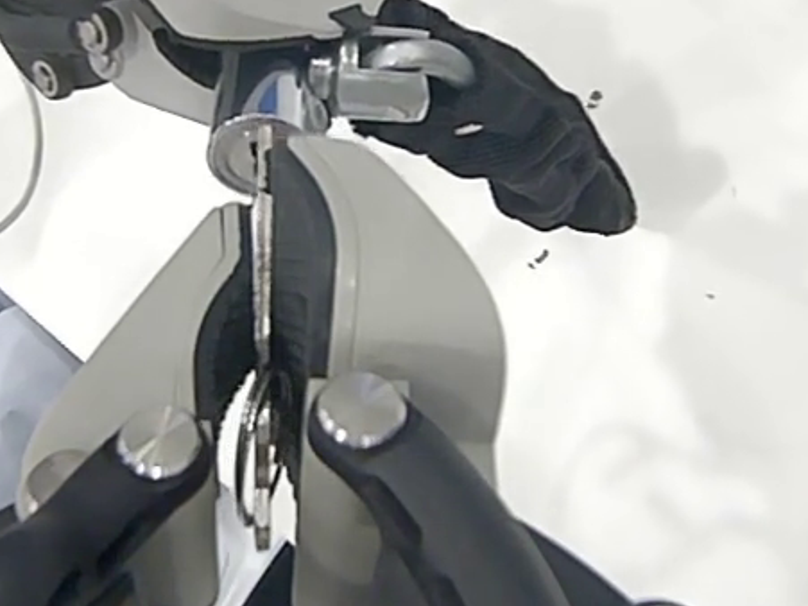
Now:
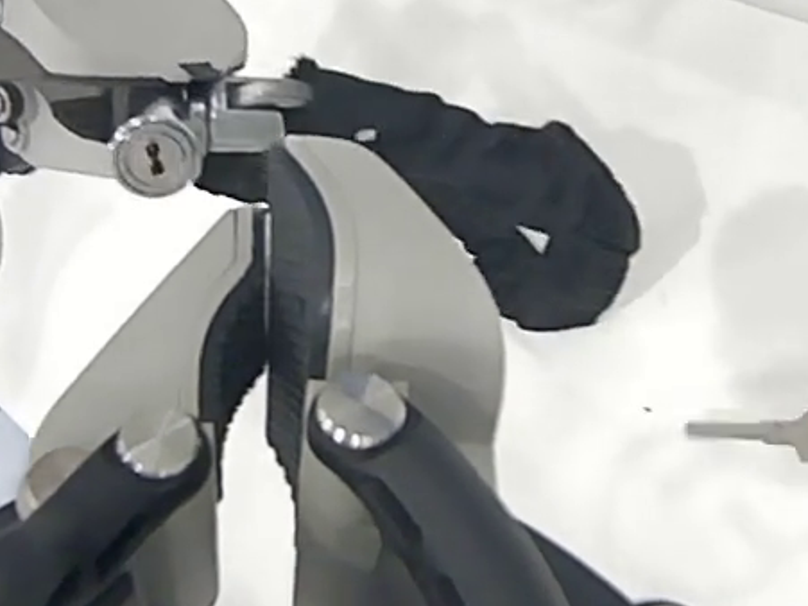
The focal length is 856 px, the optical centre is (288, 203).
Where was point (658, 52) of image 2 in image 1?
out of view
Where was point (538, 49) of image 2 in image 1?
out of view
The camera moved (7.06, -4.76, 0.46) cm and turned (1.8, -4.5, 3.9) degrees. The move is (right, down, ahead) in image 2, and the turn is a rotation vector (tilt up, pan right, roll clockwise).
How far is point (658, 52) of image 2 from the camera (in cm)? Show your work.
Match in image 1: out of view, so can't triangulate
Depth ≈ 36.4 cm
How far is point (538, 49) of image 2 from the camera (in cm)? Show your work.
Match in image 1: out of view, so can't triangulate
Depth ≈ 39.8 cm
